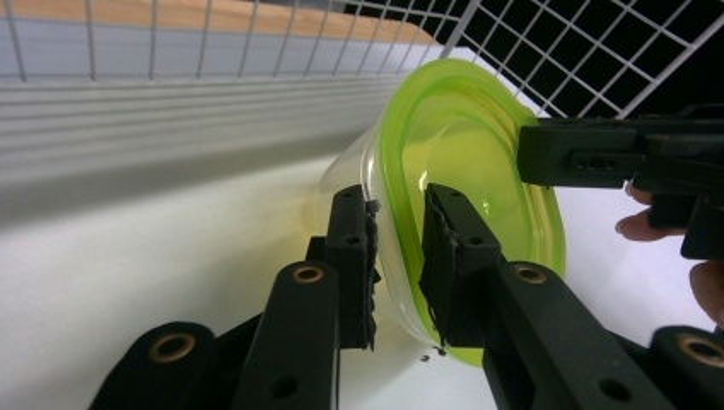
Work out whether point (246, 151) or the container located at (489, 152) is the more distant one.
point (246, 151)
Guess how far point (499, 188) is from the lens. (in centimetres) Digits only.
16.3
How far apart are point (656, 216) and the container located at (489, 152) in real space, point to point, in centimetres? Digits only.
9.0
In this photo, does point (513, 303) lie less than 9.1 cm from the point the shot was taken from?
Yes
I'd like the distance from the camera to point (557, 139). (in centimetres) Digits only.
14.1
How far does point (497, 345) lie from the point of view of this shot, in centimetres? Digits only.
7.0
